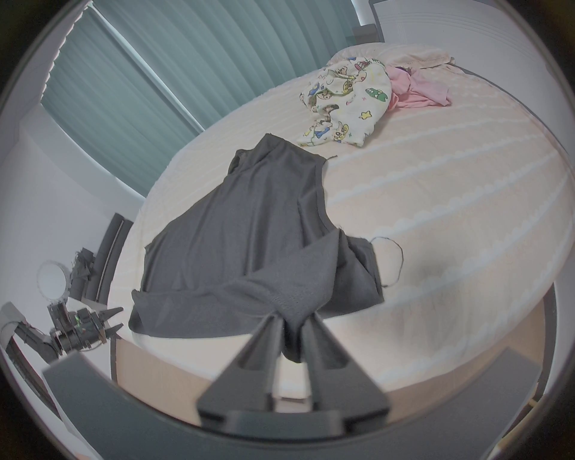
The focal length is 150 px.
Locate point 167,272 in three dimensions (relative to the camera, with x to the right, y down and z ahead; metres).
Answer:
(-0.294, 0.105, 0.317)

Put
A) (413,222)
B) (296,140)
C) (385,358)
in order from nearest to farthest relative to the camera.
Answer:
(385,358), (413,222), (296,140)

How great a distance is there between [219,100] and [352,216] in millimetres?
1667

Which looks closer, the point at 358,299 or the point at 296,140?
the point at 358,299

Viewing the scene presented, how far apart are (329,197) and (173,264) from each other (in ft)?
1.240

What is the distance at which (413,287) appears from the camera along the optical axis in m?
0.128

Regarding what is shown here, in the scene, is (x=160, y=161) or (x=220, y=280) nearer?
(x=220, y=280)

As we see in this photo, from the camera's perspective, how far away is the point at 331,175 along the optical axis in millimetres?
247

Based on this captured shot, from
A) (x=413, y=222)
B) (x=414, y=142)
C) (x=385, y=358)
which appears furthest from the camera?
(x=414, y=142)

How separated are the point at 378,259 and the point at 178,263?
39.0 cm

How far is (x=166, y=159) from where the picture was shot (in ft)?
4.921

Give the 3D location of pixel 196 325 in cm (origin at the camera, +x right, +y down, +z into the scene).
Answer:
(-14.8, 15.6, 21.0)

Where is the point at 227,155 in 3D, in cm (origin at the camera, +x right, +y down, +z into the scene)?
(-20.7, -26.1, 49.0)

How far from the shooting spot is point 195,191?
1.516ft

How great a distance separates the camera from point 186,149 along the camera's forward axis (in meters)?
1.012

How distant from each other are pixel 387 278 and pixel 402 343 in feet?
0.227

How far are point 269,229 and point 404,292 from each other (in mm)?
196

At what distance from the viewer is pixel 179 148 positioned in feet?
4.731

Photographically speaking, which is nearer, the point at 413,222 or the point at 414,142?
the point at 413,222

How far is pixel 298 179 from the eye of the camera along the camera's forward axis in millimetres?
263

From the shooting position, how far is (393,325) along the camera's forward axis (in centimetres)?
12.1

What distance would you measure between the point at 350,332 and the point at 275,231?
0.165 meters

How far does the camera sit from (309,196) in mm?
227
